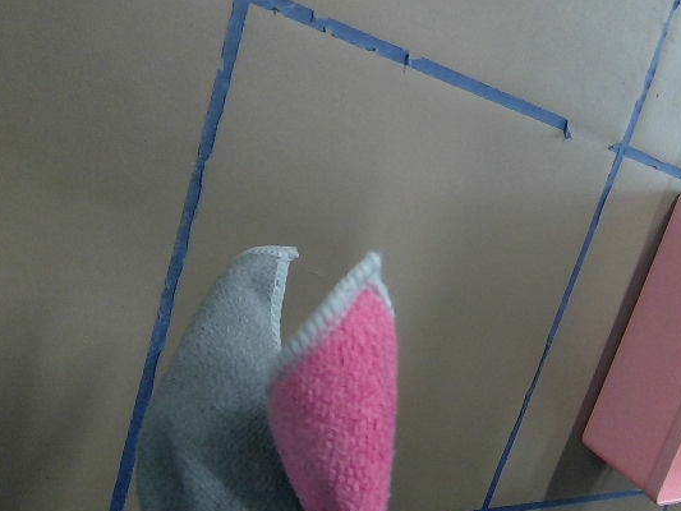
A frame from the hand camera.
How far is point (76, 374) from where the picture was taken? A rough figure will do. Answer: 36 centimetres
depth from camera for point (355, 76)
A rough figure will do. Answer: 40 centimetres
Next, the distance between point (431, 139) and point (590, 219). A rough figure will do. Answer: 22 centimetres
